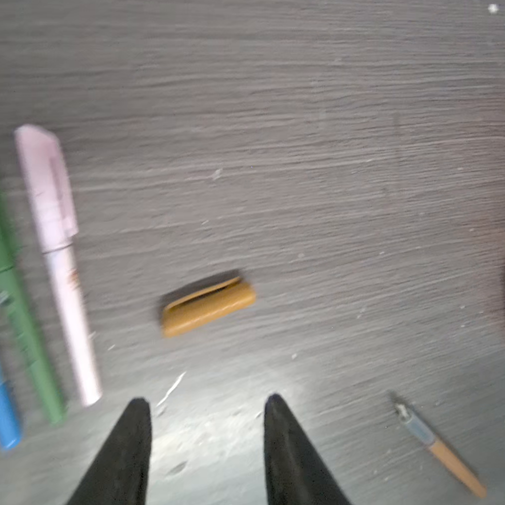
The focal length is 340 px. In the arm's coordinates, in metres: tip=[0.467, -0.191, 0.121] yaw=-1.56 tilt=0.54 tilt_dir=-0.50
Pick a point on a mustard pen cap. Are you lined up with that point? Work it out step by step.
Mustard pen cap: pixel (208, 306)
Going straight down, the gripper lands at: (149, 321)
Gap right in the picture: about 0.033 m
Gap up in the picture: about 0.009 m
Picture right, in the arm's axes = (cos(yaw), sin(yaw)) = (cos(-1.56), sin(-1.56)) = (0.011, -1.000)
Picture up, in the arm's axes = (-sin(yaw), cos(yaw)) = (1.000, 0.011)
Move = gap right * picture right + gap up * picture up = 0.033 * (0.011, -1.000) + 0.009 * (1.000, 0.011) = (0.009, -0.033) m
New position = tip + move = (0.467, -0.191) + (0.009, -0.033) = (0.476, -0.224) m
Distance to move = sqrt(0.009^2 + (-0.033)^2) = 0.034 m
Lined up (within 0.02 m)? 0.034 >= 0.02, so no
